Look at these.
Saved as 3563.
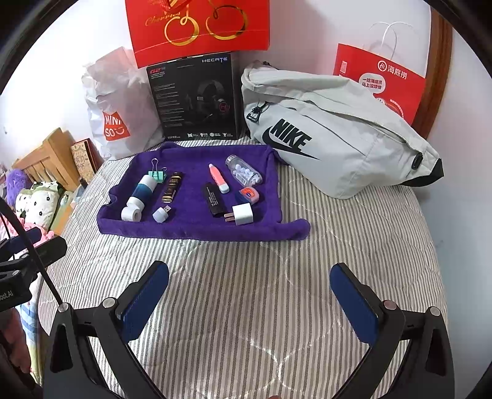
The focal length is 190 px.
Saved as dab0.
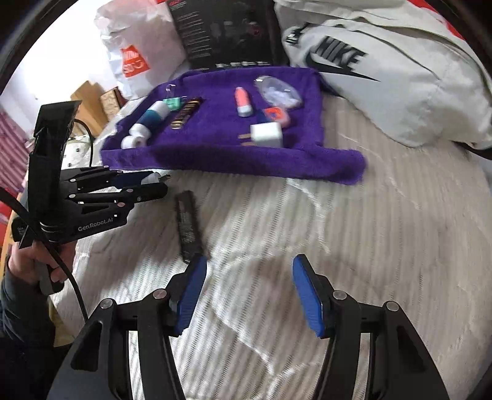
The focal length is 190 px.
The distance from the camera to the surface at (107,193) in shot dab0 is 14.0 centimetres.
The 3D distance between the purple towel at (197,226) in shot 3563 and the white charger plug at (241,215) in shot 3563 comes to 6.9 centimetres.
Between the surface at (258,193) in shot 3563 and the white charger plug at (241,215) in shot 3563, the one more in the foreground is the white charger plug at (241,215) in shot 3563.
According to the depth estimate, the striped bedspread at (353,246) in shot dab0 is 14.4 centimetres from the camera.
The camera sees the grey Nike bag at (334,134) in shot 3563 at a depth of 26.6 centimetres.
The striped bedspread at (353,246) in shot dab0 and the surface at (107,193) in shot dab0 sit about 22.9 centimetres from each other.
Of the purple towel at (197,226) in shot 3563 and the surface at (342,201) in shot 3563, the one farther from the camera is the surface at (342,201) in shot 3563.
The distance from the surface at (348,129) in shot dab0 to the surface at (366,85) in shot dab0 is 6.8 centimetres.
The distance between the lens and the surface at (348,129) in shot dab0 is 20.6 centimetres.
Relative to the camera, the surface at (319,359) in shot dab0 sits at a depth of 10.6 centimetres.
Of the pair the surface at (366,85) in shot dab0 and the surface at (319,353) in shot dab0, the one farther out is the surface at (366,85) in shot dab0.
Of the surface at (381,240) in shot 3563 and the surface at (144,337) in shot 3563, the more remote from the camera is the surface at (381,240) in shot 3563.
